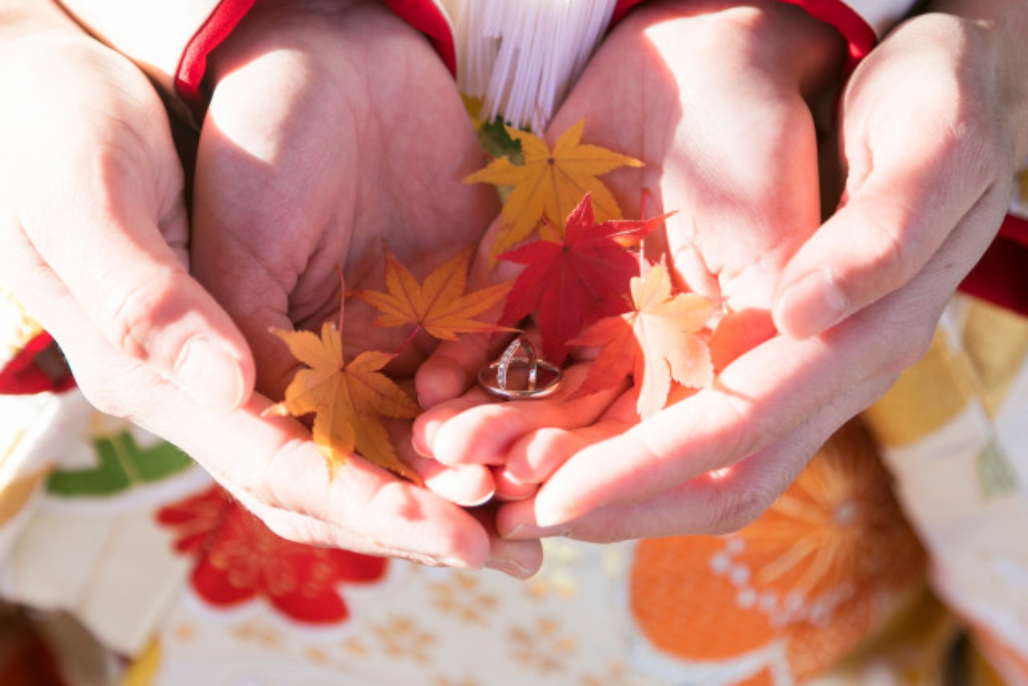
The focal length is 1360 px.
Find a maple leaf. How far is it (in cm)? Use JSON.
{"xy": [550, 182], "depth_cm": 34.5}
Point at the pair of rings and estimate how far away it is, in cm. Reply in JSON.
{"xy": [521, 360], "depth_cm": 32.8}
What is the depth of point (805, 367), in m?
0.297
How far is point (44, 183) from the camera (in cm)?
29.0
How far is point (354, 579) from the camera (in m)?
0.417
